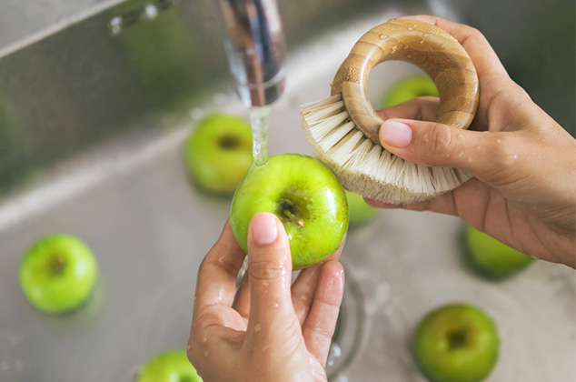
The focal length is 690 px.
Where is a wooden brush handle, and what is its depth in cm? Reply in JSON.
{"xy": [419, 55], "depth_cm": 38.1}
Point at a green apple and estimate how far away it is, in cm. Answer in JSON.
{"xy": [294, 206], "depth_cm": 35.7}
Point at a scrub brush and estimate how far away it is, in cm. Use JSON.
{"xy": [362, 124], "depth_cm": 36.2}
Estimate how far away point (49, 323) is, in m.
0.491
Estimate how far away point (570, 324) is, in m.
0.477
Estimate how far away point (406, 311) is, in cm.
49.0
